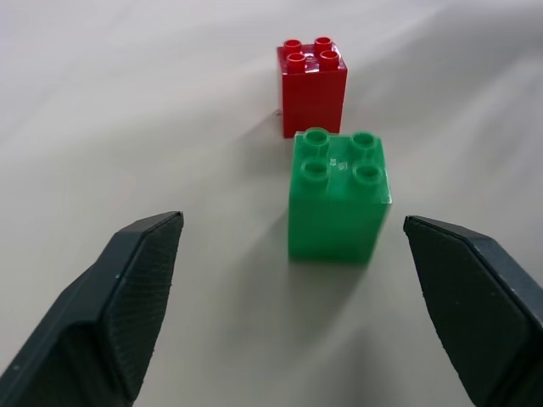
Which object has the greater depth, point (472, 133) or the green cube at (337, 192)? Answer in a sentence.

Point (472, 133), it's more distant.

Give me the depth of the red cube at (313, 84). (Unit: centimeters) Answer in a sentence.

I'd estimate 17.0cm.

Distance of point (495, 255) from the lens in centimeters? Answer in a sentence.

Point (495, 255) sits about 6.9cm away.

Camera-to-point (497, 251) range in centimeters? Tell me briefly.

Maybe 7.0cm.

Need depth of point (273, 292) from the camera. (Unit: centimeters) Tell me briefly.

Around 12.1cm.

What is the Euclidean distance between the green cube at (337, 192) and the red cube at (313, 84) in centimeters? Tell me briefly.

Straight line: 8.5cm.

What is the depth value of point (150, 349) in centimeters? Tell me briefly.

7.4cm from the camera.

